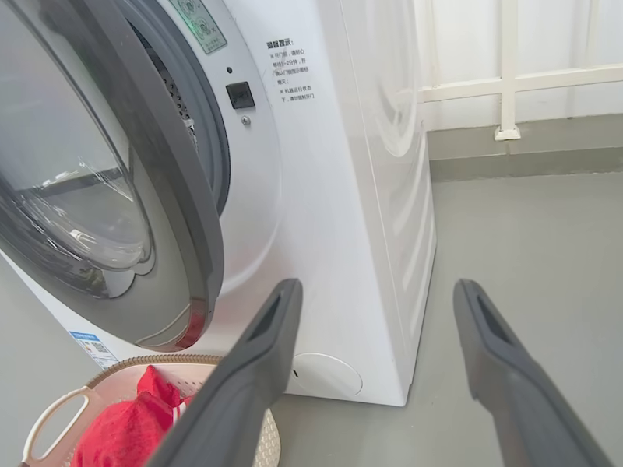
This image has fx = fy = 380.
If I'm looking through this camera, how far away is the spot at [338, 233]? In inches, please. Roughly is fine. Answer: 14
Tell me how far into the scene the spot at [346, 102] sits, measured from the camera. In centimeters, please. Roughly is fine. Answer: 31
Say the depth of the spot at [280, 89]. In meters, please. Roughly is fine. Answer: 0.30
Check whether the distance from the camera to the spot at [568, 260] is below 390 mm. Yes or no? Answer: No
